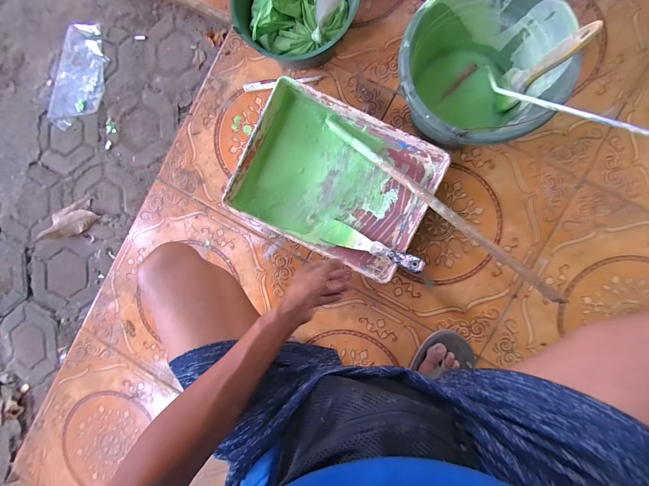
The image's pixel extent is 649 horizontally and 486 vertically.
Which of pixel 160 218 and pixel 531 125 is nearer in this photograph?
pixel 531 125

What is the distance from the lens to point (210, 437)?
289mm

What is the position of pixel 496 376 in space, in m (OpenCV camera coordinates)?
(0.228, 0.177, 0.364)

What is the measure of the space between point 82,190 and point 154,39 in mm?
424

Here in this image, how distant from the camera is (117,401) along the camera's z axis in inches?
25.26

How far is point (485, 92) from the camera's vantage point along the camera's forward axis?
51.4 cm

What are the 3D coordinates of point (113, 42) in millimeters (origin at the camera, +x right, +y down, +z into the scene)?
(-530, -505, 691)

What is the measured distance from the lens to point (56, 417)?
2.204ft

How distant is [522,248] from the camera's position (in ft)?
1.79

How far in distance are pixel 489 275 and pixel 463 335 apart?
0.13 meters

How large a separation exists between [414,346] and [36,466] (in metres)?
0.96

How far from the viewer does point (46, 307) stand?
705 mm

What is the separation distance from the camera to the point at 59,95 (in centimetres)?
71.1

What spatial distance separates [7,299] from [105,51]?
687mm

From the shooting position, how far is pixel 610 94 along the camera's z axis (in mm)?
534

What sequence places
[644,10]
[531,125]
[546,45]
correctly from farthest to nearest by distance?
[644,10], [546,45], [531,125]

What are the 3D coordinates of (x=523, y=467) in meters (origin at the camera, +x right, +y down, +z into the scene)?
(0.213, 0.241, 0.294)

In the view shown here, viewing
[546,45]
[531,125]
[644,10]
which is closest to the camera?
[531,125]

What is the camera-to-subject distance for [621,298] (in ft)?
1.74

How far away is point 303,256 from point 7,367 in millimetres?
862

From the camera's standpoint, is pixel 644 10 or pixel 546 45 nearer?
pixel 546 45

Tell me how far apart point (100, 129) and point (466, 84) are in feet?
2.83
